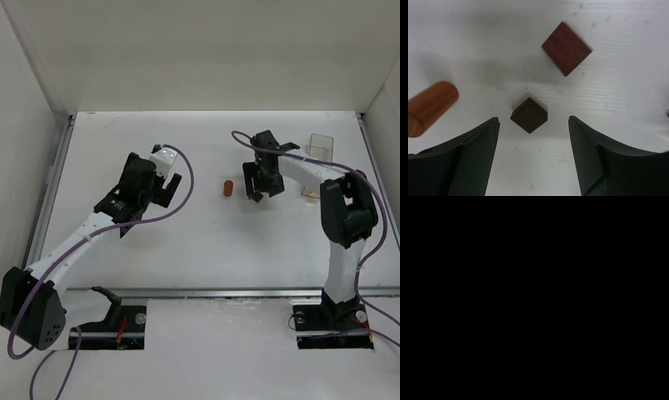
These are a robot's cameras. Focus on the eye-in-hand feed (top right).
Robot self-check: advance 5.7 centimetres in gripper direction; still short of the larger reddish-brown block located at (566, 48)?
no

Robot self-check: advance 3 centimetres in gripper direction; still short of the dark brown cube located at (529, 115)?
no

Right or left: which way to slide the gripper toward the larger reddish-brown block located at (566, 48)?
Going by the photo, right.

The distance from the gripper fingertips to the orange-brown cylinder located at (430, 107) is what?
9.3 centimetres.

